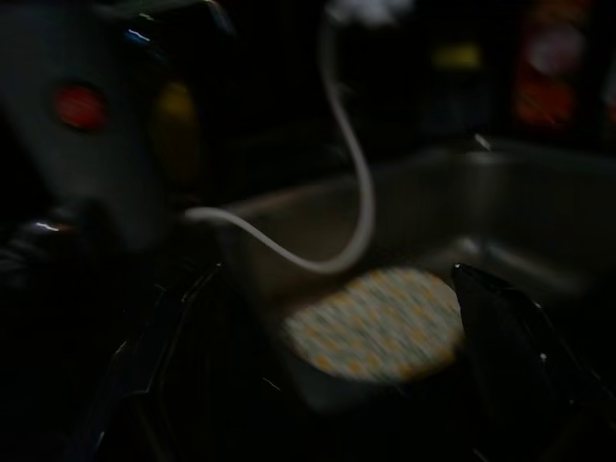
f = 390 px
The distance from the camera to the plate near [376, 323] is 55.3cm.
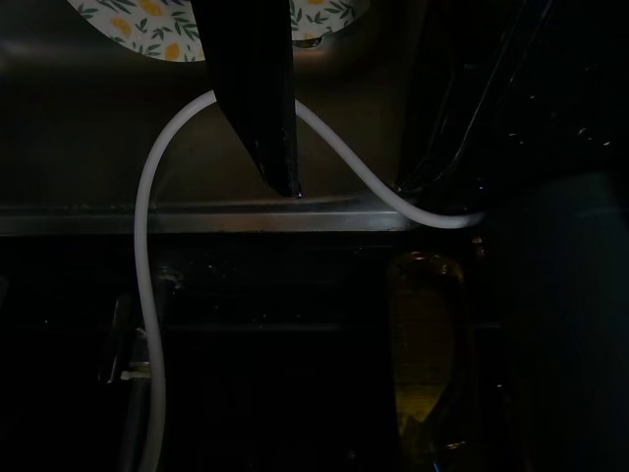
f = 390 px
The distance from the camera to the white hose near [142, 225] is 33.9cm.
